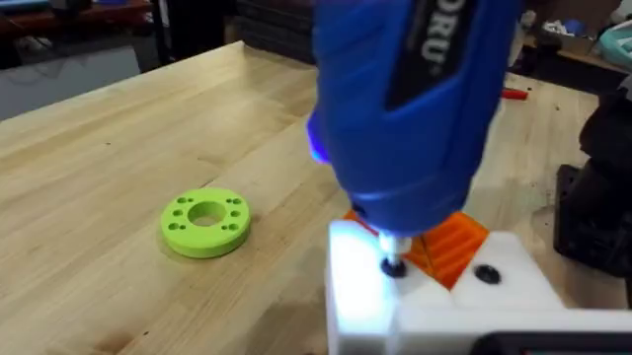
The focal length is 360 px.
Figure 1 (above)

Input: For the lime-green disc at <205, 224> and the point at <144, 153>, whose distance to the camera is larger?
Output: The point at <144, 153>, I'd say.
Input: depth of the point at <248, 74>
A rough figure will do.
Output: That's 710 millimetres.
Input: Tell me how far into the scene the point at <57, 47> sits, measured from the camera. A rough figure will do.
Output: About 1277 millimetres from the camera.
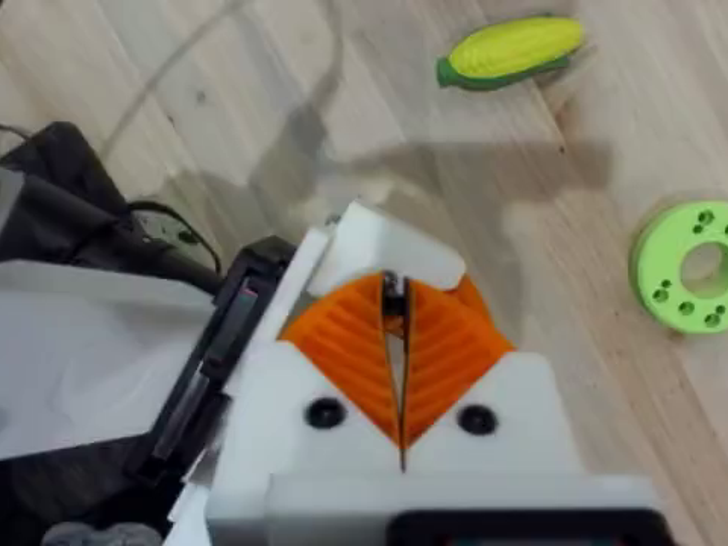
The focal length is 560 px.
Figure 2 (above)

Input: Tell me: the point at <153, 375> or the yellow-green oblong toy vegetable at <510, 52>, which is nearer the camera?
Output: Pretty sure it's the point at <153, 375>.
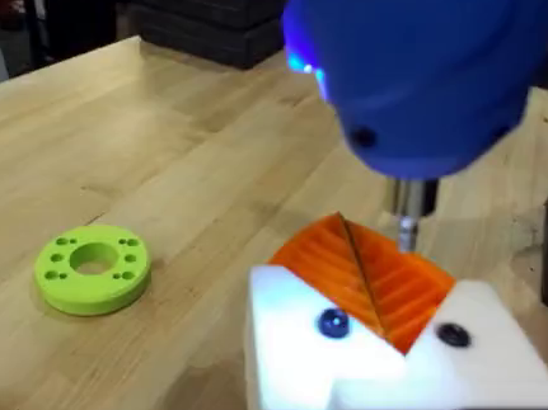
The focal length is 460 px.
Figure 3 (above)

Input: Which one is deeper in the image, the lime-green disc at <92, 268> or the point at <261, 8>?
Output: I think the point at <261, 8>.
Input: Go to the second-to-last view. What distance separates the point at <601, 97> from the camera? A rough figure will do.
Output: 362 millimetres from the camera.
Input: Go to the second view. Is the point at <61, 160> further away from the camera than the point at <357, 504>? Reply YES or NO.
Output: YES
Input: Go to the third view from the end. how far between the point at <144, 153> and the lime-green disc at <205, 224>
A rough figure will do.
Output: Roughly 166 millimetres in a straight line.
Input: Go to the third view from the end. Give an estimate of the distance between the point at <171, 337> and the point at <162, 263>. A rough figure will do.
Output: Around 78 millimetres.
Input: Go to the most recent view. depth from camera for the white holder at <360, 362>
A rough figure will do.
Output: Maybe 109 millimetres.
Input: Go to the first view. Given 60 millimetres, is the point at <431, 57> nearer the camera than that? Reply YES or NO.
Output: NO
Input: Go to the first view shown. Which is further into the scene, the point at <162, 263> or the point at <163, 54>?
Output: The point at <163, 54> is the more distant one.
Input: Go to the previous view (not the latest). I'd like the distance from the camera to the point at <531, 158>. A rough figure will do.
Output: Looks like 374 millimetres.
